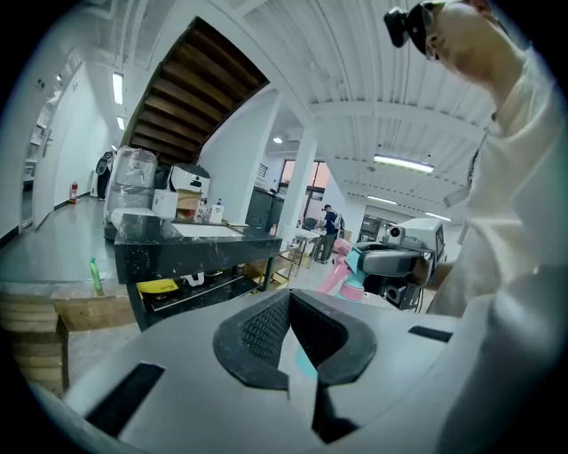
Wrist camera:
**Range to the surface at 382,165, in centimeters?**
272.9 centimeters

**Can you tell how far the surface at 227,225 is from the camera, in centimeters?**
103.1 centimeters

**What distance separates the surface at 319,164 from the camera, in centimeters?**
507.2 centimeters

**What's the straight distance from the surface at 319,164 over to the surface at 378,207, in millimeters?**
2935 millimeters

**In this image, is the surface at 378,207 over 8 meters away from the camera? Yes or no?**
No

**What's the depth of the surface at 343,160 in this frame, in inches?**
126.9 inches

